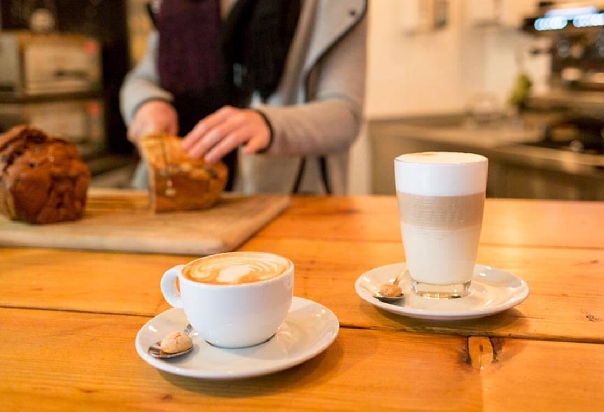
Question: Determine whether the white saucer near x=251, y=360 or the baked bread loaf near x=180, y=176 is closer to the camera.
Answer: The white saucer

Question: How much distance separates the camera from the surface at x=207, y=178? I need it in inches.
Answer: 47.4 in

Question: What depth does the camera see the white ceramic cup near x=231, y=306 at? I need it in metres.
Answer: 0.706 m

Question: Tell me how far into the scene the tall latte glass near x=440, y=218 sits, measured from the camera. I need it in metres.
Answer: 0.796 m

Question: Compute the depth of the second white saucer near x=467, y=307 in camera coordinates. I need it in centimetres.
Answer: 78.5 cm

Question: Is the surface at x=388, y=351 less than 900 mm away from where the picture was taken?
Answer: Yep

